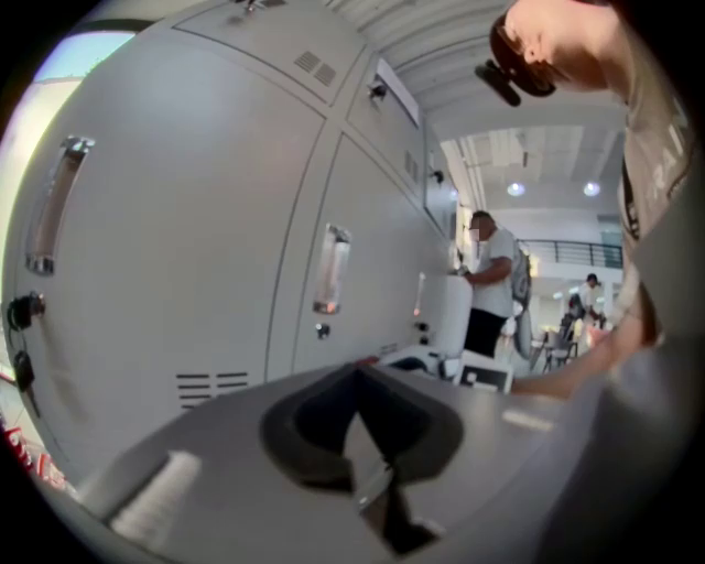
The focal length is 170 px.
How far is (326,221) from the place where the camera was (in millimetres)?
193

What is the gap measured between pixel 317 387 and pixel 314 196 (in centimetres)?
18.5

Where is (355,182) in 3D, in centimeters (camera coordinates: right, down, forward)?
(0.1, -14.5, 22.1)

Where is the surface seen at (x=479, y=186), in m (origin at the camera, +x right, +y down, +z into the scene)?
(4.312, -3.280, 4.455)

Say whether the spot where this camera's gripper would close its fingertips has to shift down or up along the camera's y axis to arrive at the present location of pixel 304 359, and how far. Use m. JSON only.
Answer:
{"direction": "down", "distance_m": 0.040}

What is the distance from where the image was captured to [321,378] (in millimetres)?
87

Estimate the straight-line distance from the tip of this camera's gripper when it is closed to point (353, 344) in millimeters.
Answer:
140

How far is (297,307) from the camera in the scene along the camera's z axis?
0.174 metres

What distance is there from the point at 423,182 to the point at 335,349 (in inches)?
18.75

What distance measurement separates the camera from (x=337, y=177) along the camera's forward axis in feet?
0.647

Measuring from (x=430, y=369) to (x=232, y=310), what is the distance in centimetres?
25.1

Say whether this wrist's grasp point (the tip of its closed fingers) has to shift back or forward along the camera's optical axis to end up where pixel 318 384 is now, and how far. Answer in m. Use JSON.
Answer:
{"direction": "back", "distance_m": 0.032}

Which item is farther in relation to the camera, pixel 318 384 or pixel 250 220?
pixel 250 220

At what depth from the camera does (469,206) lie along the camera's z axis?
562.6cm

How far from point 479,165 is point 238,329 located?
6.293 meters

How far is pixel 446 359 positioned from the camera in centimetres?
18.7

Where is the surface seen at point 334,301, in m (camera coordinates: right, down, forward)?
(-0.026, 0.025, 0.210)

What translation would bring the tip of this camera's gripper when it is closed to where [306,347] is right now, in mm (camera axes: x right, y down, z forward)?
(-64, 24, 75)

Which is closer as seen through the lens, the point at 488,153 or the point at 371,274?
the point at 371,274

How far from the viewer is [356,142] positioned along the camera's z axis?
21.5 cm

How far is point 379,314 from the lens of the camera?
287 millimetres

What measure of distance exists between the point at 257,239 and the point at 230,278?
1.65 inches

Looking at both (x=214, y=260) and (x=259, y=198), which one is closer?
(x=214, y=260)

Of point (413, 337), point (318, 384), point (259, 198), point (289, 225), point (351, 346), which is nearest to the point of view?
point (318, 384)

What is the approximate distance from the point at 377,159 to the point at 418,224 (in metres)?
0.189

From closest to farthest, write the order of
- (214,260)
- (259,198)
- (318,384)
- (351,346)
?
1. (318,384)
2. (214,260)
3. (259,198)
4. (351,346)

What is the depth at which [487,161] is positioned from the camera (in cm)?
341.2
